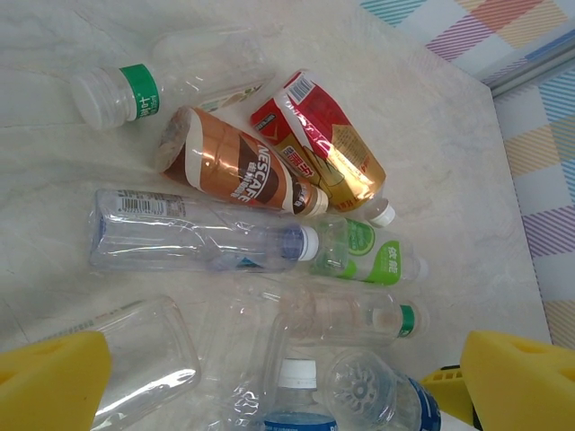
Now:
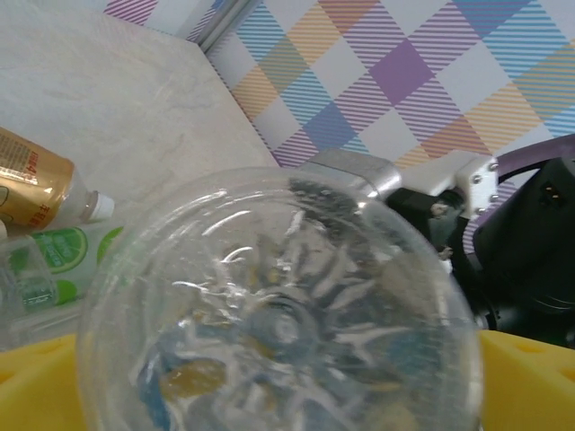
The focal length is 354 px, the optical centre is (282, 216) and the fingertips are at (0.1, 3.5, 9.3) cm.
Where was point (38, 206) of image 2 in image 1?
[353, 196]
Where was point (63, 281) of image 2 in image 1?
[352, 262]
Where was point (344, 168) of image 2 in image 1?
out of view
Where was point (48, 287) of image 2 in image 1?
[343, 261]
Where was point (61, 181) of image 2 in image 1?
[375, 185]
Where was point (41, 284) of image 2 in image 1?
[341, 256]
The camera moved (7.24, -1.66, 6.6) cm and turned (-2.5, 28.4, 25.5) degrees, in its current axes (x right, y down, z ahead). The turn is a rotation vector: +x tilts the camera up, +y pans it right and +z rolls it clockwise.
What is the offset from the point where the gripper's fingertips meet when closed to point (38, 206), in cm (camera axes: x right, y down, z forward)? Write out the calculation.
Match in image 1: (353, 196)
Lens distortion: small
With the camera's turn undone = (353, 196) rotated by (2.5, -28.4, -25.5) degrees = (159, 190)
Disparity in x = 159 − 38 = 121 px
Pixels from centre = 159 − 282 = -123 px
Depth = (focal length × move right − pixels from centre × move ahead) / disparity = (354 × 7.24 − (-123) × 6.6) / 121 = (2562.96 − (-811.8)) / 121 = 3374.76 / 121 = 27.9 cm
Right of the camera ≈ -19.5 cm
Down from the camera ≈ -0.8 cm
From the fingertips = (right, down, depth) − fingertips = (-19.5, -0.8, 27.9) − (0.1, 3.5, 9.3) = (-19.6, -4.3, 18.6) cm
Between the fingers? no
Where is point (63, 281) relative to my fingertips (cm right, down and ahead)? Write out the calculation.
Match in image 1: (352, 262)
Lens distortion: small
With the camera's turn undone = (352, 262) rotated by (2.5, -28.4, -25.5) degrees = (188, 252)
Disparity in x = 188 − 63 = 125 px
Pixels from centre = 188 − 282 = -94 px
Depth = (focal length × move right − pixels from centre × move ahead) / disparity = (354 × 7.24 − (-94) × 6.6) / 125 = (2562.96 − (-620.4)) / 125 = 3183.36 / 125 = 25.5 cm
Right of the camera ≈ -16.0 cm
Down from the camera ≈ 4.7 cm
From the fingertips = (right, down, depth) − fingertips = (-16.0, 4.7, 25.5) − (0.1, 3.5, 9.3) = (-16.1, 1.2, 16.2) cm
Between the fingers? no
